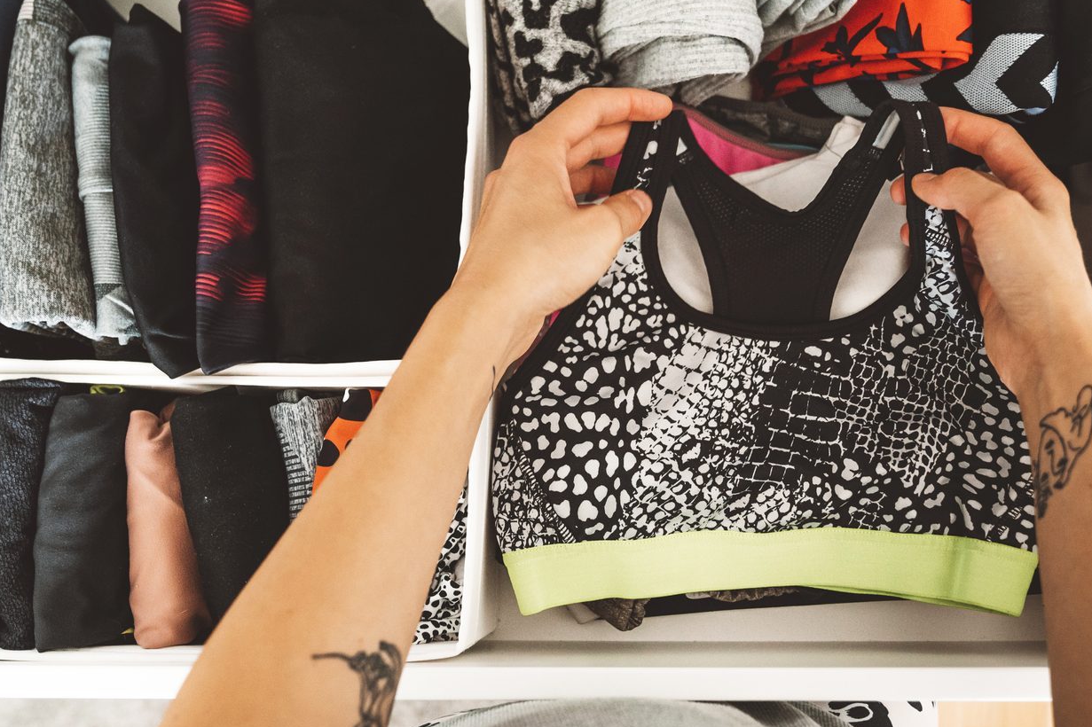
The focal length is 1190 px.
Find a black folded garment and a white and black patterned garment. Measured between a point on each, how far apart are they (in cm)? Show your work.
Black folded garment: at (357, 161), depth ≈ 66.8 cm
White and black patterned garment: at (766, 395), depth ≈ 65.7 cm
Difference in the image plane ≈ 26.4 cm
Depth difference = 66.8 − 65.7 = 1.1 cm
Straight-line distance = √(difference in the image plane² + depth difference²) = √(26.4² + 1.1²) = 26.4 cm
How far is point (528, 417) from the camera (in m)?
0.653
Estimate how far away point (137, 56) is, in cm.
66.7
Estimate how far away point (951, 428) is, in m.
0.648
